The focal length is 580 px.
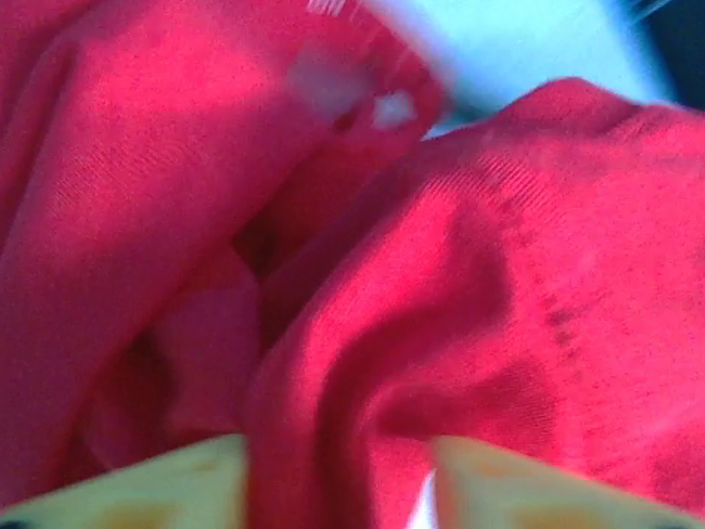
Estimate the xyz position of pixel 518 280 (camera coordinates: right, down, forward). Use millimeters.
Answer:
(27, 2, 94)

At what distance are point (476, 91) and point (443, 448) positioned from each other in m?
0.381

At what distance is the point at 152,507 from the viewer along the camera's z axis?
7.0 cm

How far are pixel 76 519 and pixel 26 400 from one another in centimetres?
7.3

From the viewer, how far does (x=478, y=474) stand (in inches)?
3.04

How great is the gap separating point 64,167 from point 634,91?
62.8 centimetres

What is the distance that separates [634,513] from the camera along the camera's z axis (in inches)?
2.67

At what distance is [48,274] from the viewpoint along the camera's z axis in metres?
0.129

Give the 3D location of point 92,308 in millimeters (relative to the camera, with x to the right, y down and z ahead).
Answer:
(-58, 10, 128)

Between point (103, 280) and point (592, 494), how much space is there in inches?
4.15

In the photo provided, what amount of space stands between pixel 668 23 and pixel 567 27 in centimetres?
17.9

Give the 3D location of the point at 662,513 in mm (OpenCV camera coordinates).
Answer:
(36, 29, 68)

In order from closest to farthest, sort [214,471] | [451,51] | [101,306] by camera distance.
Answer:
1. [214,471]
2. [101,306]
3. [451,51]

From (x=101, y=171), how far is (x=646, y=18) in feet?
2.338

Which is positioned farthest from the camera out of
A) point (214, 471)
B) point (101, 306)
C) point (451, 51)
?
point (451, 51)

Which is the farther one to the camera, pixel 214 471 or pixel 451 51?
pixel 451 51

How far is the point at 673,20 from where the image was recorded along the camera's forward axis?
2.121ft

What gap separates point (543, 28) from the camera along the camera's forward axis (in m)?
0.525

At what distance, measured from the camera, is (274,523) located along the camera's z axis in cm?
7.8

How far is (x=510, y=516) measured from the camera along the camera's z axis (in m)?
0.067

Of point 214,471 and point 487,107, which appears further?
point 487,107

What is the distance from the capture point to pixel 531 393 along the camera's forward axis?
98 millimetres
